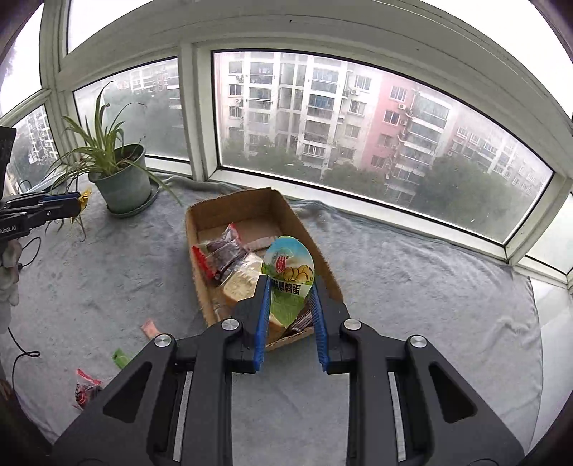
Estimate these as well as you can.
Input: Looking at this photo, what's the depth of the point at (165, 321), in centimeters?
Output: 27.1
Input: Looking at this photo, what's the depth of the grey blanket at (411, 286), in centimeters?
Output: 34.5
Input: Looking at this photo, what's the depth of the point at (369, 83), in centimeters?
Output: 30.1
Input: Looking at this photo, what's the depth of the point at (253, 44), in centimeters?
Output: 27.5
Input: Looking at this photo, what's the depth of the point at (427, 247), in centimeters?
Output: 41.3
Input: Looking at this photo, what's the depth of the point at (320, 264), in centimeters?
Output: 30.7
